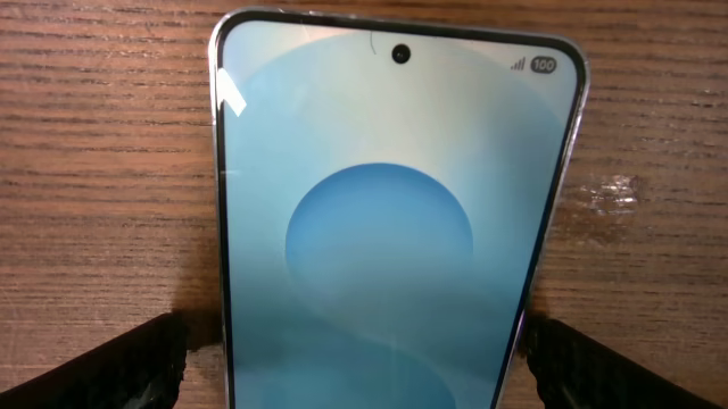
What's the planar correction from the current tool axis to the phone located at (395, 123)? Measure in inches. A rough figure will do.

0 inches to the right, 2 inches up.

